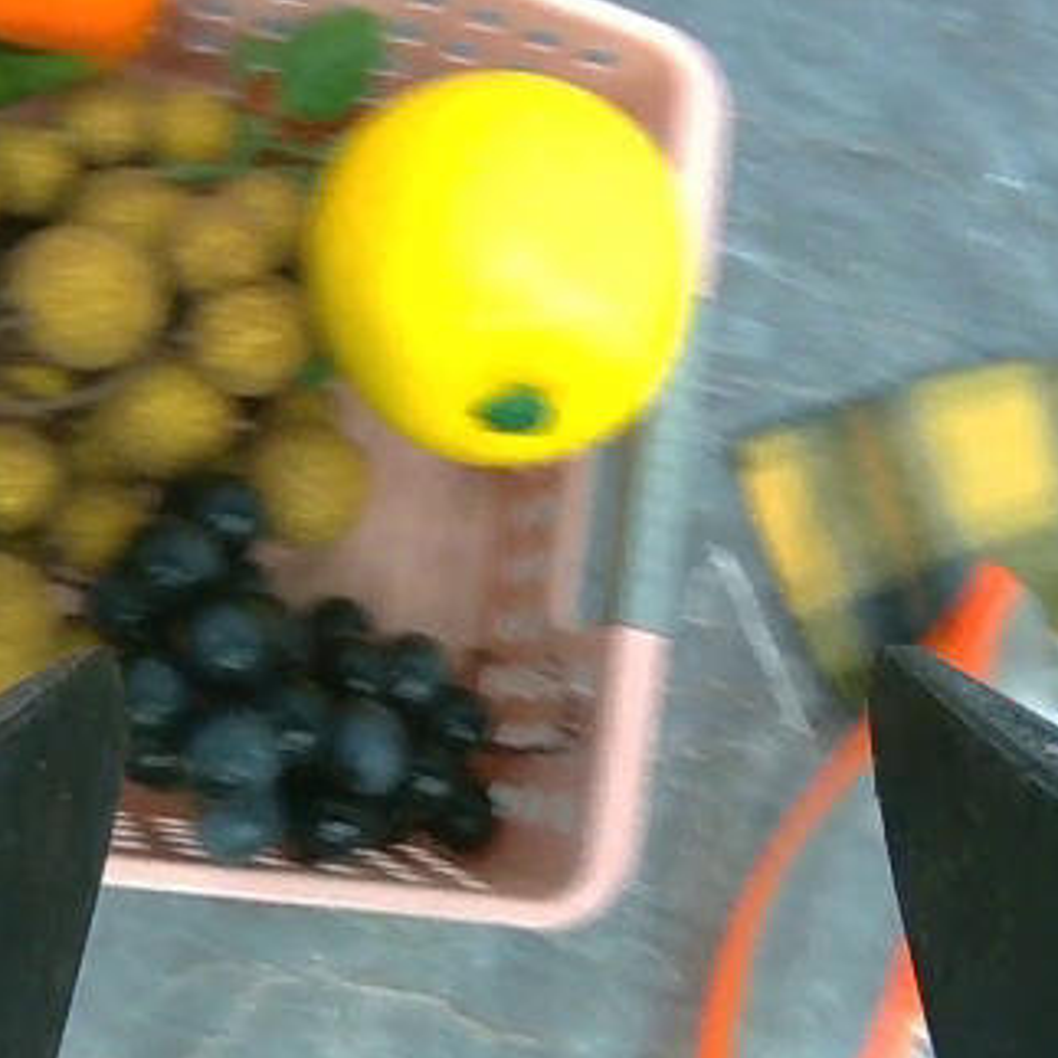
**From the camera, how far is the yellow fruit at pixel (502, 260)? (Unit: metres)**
Roughly 0.237 metres.

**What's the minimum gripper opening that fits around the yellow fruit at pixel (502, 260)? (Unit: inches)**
Maybe 3.1 inches.

